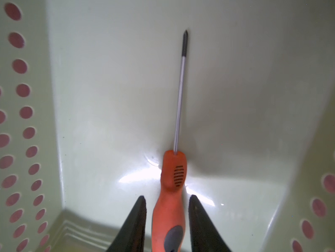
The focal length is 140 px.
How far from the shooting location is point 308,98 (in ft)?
0.273

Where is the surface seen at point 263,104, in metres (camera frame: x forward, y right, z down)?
(0.089, 0.061, -0.013)

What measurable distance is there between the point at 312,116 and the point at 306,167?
1.20 inches

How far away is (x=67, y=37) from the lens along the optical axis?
4.04 inches

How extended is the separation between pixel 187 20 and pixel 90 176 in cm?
14.0

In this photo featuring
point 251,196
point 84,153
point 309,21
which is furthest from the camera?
point 84,153

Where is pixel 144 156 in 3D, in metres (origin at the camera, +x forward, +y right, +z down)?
(0.114, -0.019, 0.022)

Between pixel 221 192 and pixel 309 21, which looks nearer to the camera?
pixel 309 21

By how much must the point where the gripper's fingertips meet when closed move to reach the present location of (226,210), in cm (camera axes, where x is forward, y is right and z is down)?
(1.7, 4.5, 1.4)

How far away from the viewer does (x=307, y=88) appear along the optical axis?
3.23 inches

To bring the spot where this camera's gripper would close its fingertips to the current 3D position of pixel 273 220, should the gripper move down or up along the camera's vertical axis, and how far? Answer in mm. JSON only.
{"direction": "down", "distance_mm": 18}

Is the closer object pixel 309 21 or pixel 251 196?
pixel 309 21

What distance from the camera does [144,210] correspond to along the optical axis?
88 millimetres

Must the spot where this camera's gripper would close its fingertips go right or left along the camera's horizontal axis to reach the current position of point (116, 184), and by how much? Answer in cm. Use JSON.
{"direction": "left", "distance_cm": 4.8}

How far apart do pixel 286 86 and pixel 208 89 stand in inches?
1.81

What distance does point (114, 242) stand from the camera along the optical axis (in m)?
0.061

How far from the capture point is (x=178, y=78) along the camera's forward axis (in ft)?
0.310

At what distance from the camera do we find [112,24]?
0.094 metres

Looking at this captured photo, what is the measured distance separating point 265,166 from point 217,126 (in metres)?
0.043

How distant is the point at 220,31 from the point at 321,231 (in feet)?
0.387

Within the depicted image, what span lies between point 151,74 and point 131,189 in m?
0.092

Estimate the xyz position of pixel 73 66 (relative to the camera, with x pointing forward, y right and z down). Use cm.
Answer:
(10.7, -7.1, -4.2)

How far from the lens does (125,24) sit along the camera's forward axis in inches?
3.65

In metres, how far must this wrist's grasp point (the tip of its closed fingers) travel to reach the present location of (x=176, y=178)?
0.016

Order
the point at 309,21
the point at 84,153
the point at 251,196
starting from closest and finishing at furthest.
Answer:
1. the point at 309,21
2. the point at 251,196
3. the point at 84,153

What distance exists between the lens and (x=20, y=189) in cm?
11.0

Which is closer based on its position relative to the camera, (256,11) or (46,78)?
(256,11)
